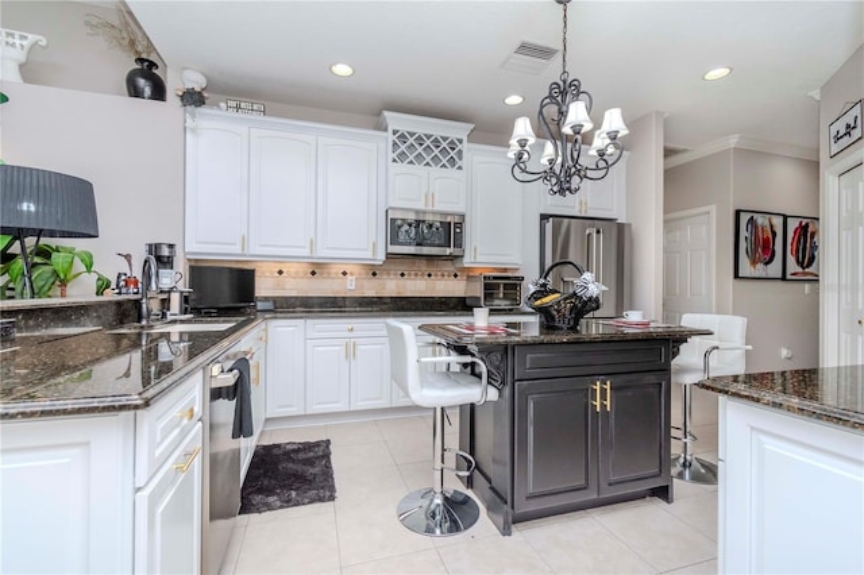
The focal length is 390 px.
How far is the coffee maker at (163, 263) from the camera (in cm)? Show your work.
Edge pixels: (158, 242), (168, 290)
Actual size ≈ 29.7 cm
Apparent size = √((168 - 158)² + (290 - 242)²) = 49 px
Depth = focal length × actual size / apparent size = 390 × 29.7 / 49 = 236.4 cm
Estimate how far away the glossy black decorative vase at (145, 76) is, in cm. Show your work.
Edge pixels: (146, 58), (146, 99)
Actual size ≈ 31.8 cm
Apparent size = 99 - 58 = 41 px
Depth = focal length × actual size / apparent size = 390 × 31.8 / 41 = 302.5 cm
